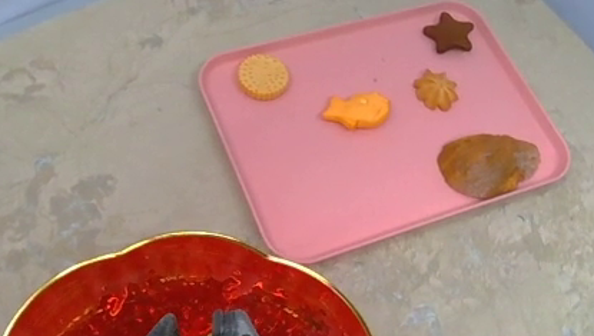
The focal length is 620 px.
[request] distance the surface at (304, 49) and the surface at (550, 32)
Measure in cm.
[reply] 27.1 cm
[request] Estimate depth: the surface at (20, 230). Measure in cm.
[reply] 47.6 cm
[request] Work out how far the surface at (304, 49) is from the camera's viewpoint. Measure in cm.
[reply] 61.5 cm
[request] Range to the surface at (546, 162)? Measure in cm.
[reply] 60.0 cm
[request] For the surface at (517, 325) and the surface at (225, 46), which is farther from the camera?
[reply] The surface at (225, 46)
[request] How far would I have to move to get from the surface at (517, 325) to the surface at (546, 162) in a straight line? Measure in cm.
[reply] 16.5 cm
